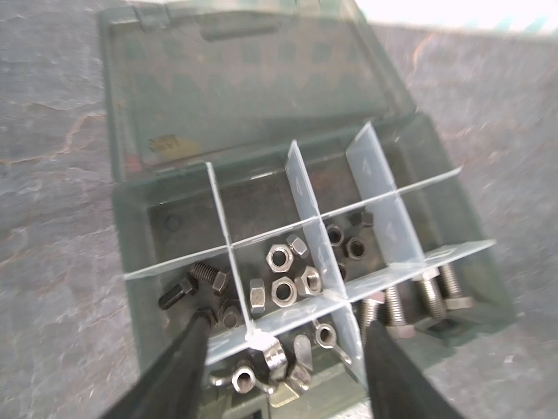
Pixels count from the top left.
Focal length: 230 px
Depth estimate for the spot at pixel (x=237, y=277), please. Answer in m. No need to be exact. 0.17 metres
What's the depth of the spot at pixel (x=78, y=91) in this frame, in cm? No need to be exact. 24 centimetres
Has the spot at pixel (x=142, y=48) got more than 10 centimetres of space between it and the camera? yes
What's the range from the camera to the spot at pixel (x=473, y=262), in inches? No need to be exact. 9 inches
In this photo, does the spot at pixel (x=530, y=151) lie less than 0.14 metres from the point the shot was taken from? no
